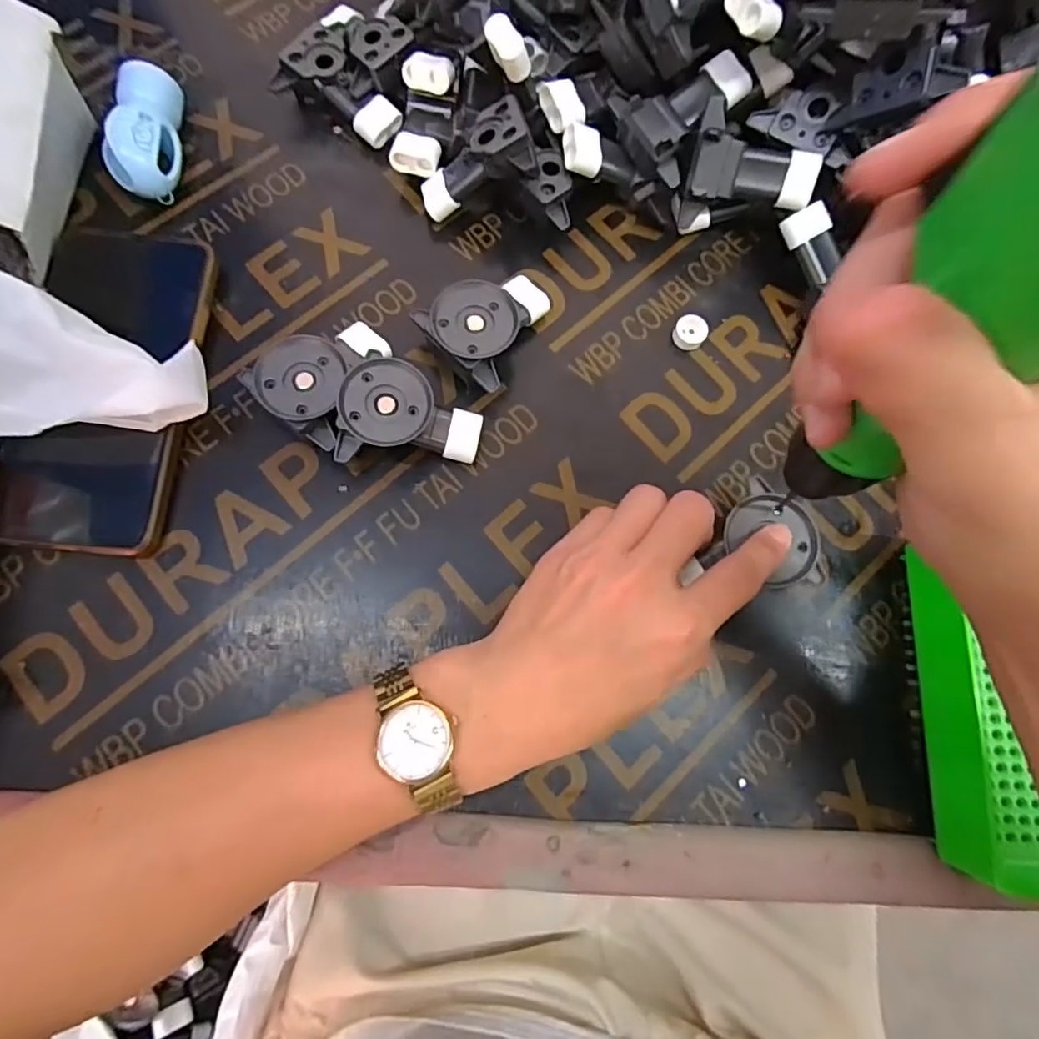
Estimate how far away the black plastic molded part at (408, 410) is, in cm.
27.7
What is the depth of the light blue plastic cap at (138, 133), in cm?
30.6
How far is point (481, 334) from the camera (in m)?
0.275
